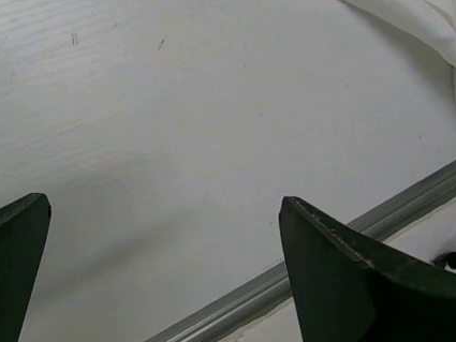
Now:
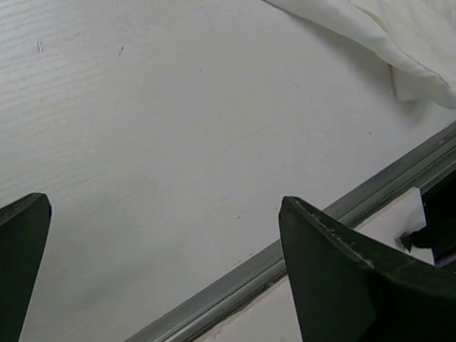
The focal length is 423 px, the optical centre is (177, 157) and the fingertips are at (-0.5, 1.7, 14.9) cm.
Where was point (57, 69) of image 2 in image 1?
[92, 63]
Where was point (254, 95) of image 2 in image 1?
[300, 95]
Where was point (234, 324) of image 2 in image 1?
[257, 328]
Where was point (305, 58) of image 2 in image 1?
[359, 54]
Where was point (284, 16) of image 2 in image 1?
[342, 7]
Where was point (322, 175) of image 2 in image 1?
[362, 181]
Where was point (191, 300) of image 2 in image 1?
[215, 301]
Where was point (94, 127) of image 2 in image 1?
[127, 124]
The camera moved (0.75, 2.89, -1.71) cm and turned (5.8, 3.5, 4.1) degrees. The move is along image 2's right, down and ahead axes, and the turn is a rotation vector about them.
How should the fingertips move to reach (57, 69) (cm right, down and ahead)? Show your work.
Match in image 1: (92, 63)
Lens distortion: small
Corrected for the turn = (92, 63) rotated by (-5.8, -3.5, -4.1) degrees = (61, 113)
Disparity in y = 113 - 69 = 44 px
Pixels from centre = 113 - 157 = -44 px
Depth = (focal length * move down - pixels from centre * move ahead) / disparity = (423 * 2.89 - (-44) * (-1.71)) / 44 = (1222.47 - 75.24) / 44 = 1147.23 / 44 = 26.1 cm
Right of the camera = (x - centre x) * depth / focal length = (57 - 177) * 26.1 / 423 = -7.4 cm
Down from the camera = (y - centre y) * depth / focal length = (69 - 157) * 26.1 / 423 = -5.4 cm
Offset = (right, down, depth) - fingertips = (-7.4, -5.4, 26.1) - (-0.5, 1.7, 14.9) = (-6.9, -7.1, 11.2) cm
Between the fingers? no
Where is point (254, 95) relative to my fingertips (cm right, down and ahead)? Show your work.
Match in image 1: (300, 95)
Lens distortion: small
Corrected for the turn = (300, 95) rotated by (-5.8, -3.5, -4.1) degrees = (268, 131)
Disparity in y = 131 - 95 = 36 px
Pixels from centre = 131 - 157 = -26 px
Depth = (focal length * move down - pixels from centre * move ahead) / disparity = (423 * 2.89 - (-26) * (-1.71)) / 36 = (1222.47 - 44.46) / 36 = 1178.01 / 36 = 32.7 cm
Right of the camera = (x - centre x) * depth / focal length = (254 - 177) * 32.7 / 423 = 6.0 cm
Down from the camera = (y - centre y) * depth / focal length = (95 - 157) * 32.7 / 423 = -4.8 cm
Offset = (right, down, depth) - fingertips = (6.0, -4.8, 32.7) - (-0.5, 1.7, 14.9) = (6.5, -6.5, 17.8) cm
Between the fingers? no
